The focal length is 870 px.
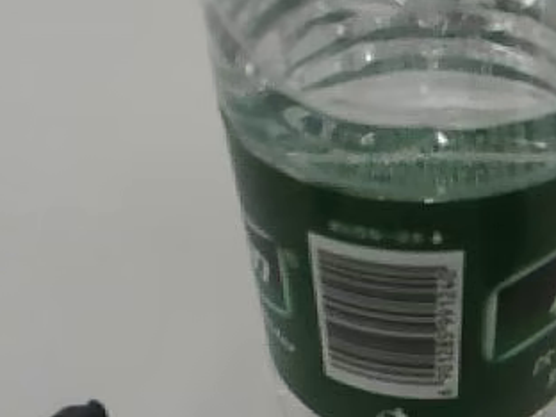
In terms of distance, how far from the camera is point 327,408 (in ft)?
0.467

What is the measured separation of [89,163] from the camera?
248 mm

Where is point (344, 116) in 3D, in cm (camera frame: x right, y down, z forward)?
(0.8, -1.1, 10.4)

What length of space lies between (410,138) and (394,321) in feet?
0.101

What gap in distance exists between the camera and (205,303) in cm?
20.1

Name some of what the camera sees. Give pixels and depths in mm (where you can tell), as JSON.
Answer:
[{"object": "bottle", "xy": [435, 209], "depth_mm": 107}, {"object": "water", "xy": [423, 97]}]

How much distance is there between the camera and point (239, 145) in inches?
4.64

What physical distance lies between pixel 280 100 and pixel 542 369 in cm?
6.2

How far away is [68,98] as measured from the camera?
0.899 feet

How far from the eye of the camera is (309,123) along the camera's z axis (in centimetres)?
10.6

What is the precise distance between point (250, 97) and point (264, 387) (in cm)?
8.7

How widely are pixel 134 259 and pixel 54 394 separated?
0.136 ft

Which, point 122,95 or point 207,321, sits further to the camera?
point 122,95

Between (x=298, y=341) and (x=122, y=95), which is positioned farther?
(x=122, y=95)

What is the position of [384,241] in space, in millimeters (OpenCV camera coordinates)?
(14, 4, 111)

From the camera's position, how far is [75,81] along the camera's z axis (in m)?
0.282

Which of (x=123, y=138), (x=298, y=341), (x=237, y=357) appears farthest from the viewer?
(x=123, y=138)

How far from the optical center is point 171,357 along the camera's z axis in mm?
190
